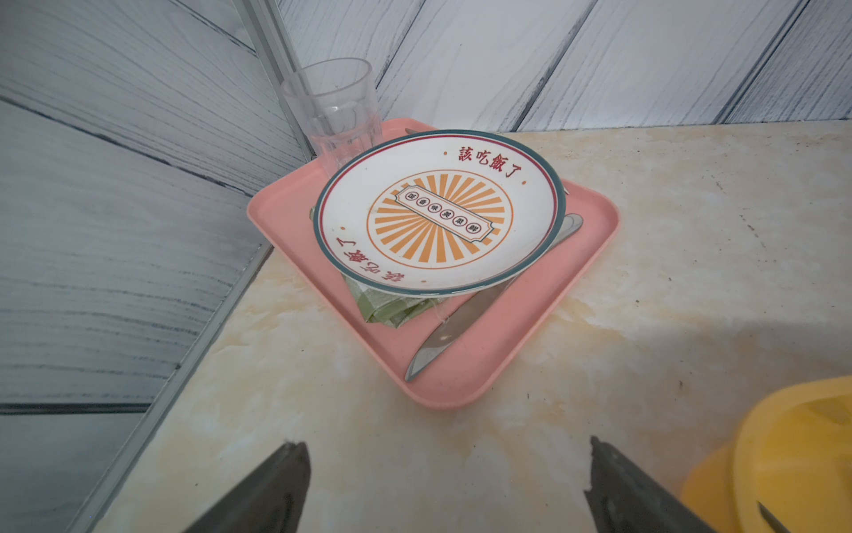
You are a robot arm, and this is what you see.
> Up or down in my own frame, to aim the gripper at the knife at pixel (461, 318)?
down
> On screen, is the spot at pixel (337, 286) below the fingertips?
no
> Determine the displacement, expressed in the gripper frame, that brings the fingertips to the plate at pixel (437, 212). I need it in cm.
right by 0.4, then up by 1.9, then forward by 18.1
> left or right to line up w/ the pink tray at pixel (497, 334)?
right
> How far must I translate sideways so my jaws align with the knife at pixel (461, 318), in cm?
right by 1.9
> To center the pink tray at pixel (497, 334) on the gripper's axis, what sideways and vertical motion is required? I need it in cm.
right by 4.3, then down by 3.3
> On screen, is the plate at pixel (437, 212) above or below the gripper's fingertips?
above
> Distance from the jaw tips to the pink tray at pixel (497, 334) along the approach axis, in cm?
9.7
